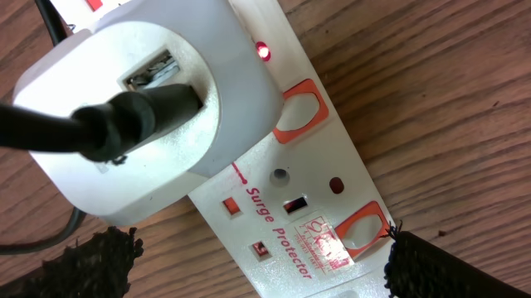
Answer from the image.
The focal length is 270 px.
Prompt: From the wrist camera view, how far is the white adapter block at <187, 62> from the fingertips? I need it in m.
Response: About 0.067 m.

